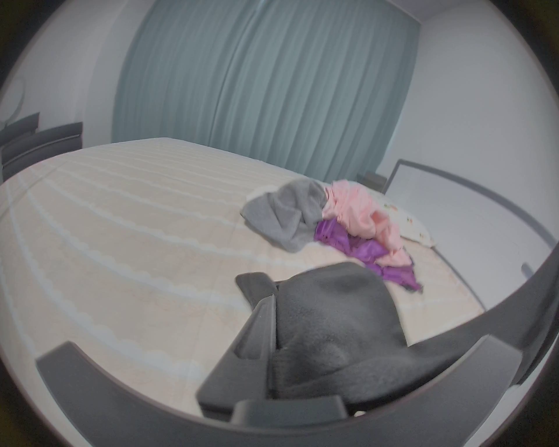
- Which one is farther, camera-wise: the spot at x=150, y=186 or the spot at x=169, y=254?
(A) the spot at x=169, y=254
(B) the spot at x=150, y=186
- B
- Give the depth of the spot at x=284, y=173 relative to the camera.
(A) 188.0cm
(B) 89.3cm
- B
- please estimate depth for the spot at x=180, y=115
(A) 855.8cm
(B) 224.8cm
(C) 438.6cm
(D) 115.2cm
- D
